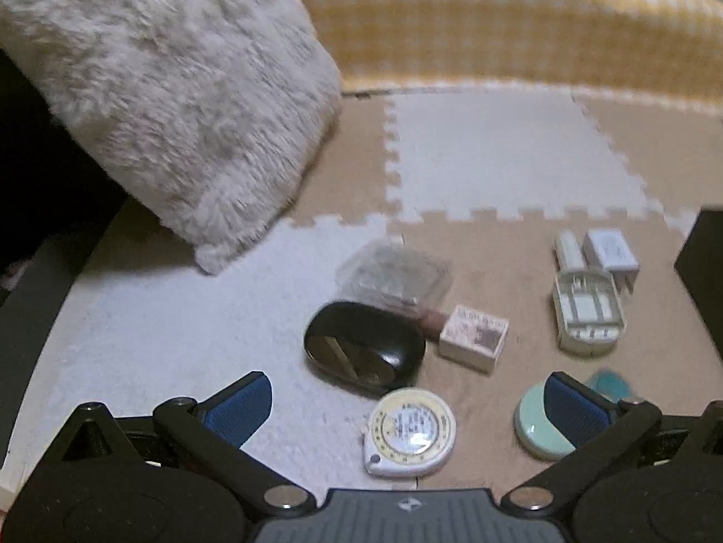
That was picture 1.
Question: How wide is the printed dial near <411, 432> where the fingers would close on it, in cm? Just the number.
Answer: 5.3

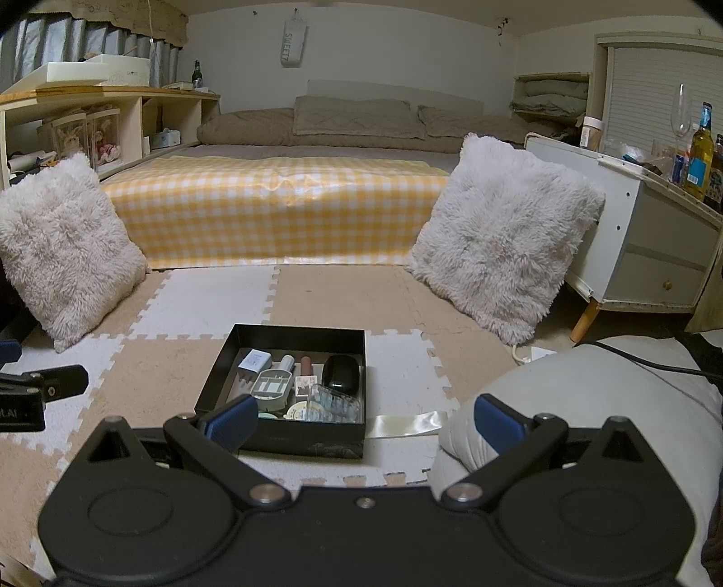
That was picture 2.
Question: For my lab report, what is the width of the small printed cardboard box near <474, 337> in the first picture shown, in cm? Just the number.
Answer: 4.1

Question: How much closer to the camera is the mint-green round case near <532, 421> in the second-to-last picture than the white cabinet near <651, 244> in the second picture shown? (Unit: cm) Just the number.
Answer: 22.4

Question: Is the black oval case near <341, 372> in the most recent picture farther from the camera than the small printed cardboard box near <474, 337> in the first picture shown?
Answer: yes

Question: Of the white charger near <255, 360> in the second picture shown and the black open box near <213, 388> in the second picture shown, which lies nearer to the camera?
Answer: black open box

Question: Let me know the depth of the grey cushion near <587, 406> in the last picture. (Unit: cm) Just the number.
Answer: 27.5

